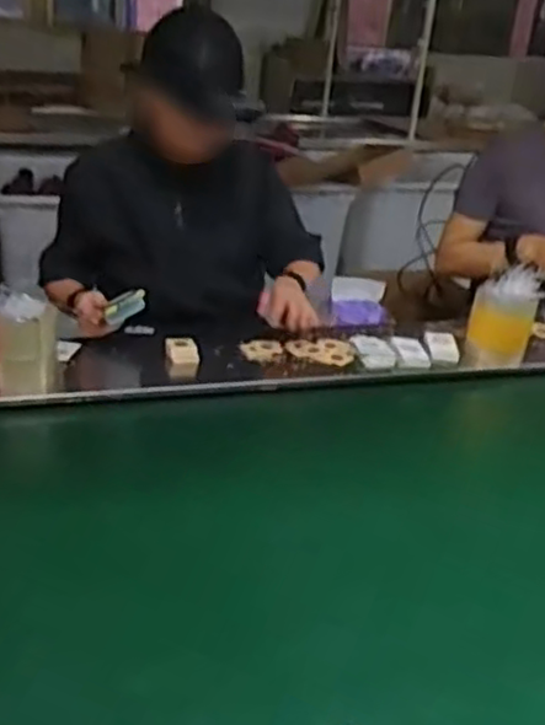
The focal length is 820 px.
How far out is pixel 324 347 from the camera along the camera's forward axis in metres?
1.523

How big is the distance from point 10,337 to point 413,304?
4.326 feet

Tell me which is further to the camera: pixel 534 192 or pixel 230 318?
pixel 534 192

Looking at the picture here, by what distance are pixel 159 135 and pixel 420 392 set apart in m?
0.610

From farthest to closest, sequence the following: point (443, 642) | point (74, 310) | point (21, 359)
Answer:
point (74, 310) → point (21, 359) → point (443, 642)

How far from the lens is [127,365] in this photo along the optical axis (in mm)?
1435

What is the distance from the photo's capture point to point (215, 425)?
1.283m

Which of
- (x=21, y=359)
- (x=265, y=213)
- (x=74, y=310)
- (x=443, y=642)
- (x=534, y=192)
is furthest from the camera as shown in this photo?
(x=534, y=192)

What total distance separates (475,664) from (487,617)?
0.047m

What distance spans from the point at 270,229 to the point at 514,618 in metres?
0.993

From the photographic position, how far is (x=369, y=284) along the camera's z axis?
199.6 cm

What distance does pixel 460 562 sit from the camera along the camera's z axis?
827 mm

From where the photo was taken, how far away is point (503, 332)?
60.13 inches

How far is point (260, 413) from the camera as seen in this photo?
1.299m

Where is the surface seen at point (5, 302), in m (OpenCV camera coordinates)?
(-0.417, -0.092, 1.267)

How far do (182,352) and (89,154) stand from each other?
411mm

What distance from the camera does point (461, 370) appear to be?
1.515 meters

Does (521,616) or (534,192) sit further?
(534,192)

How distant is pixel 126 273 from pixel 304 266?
35.4cm

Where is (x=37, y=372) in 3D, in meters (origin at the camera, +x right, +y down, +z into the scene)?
(-0.367, 0.017, 1.263)

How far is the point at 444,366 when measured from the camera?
150.7 centimetres

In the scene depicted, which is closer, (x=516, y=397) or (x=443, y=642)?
(x=443, y=642)

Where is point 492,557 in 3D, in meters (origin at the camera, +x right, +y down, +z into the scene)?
(0.219, 0.196, 0.826)
